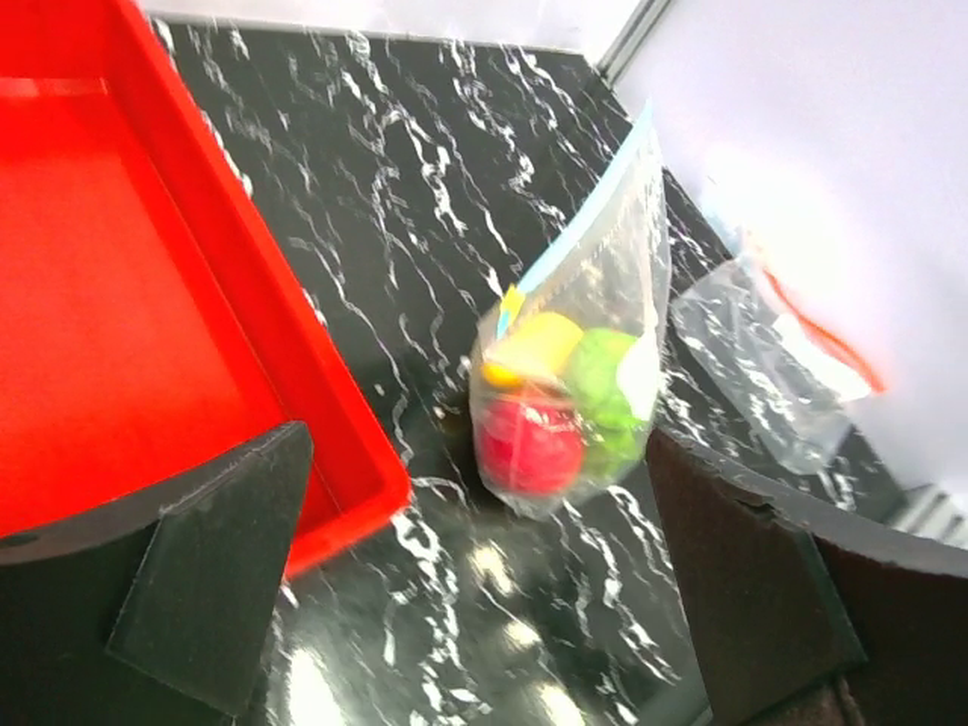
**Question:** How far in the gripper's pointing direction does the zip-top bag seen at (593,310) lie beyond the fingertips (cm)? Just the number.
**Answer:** 18.2

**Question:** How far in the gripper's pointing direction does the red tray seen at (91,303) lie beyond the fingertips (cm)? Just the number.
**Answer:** 19.6

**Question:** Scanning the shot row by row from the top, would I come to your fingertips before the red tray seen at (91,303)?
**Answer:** no

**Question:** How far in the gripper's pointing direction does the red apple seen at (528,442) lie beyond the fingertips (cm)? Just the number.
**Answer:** 13.2

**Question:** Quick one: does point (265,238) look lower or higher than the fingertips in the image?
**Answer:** higher

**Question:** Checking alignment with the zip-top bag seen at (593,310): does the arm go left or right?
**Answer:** right

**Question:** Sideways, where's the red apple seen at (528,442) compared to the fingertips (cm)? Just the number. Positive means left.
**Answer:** -2.9

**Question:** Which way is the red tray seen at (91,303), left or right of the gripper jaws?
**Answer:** left

